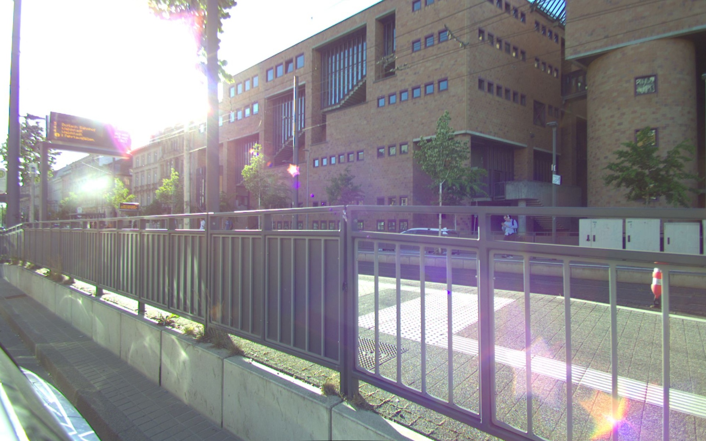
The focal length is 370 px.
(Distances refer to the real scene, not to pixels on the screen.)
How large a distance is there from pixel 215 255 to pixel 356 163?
19168 mm

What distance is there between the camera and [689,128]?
22638 millimetres

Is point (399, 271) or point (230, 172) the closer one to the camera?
point (399, 271)

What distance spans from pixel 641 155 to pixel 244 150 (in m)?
42.6

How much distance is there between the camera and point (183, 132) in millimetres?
5714

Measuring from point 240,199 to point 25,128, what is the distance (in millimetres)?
39897

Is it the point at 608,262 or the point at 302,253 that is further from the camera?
the point at 302,253

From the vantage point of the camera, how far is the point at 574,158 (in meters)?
37.7

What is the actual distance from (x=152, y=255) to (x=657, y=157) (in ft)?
76.4

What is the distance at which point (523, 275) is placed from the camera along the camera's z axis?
1028 centimetres

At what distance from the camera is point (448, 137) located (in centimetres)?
1437

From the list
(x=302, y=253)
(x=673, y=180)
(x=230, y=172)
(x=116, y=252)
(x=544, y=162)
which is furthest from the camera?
(x=230, y=172)

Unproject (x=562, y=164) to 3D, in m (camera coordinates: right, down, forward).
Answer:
(22.22, -5.50, 37.97)

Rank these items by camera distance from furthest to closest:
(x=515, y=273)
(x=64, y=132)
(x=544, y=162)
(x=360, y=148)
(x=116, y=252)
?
(x=544, y=162), (x=360, y=148), (x=515, y=273), (x=64, y=132), (x=116, y=252)

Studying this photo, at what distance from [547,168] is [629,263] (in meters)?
29.0

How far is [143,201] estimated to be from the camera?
69.2m

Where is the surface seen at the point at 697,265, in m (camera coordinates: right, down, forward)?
(9.74, 1.24, 10.20)

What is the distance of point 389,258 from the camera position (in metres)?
13.6

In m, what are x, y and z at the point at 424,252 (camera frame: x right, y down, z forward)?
(3.80, 1.58, 18.08)

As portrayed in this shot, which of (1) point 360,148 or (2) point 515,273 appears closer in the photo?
(2) point 515,273

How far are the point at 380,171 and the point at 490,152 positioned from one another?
31.0 ft

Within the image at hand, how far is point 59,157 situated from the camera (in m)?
16.0

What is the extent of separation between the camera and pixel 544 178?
36.6 metres
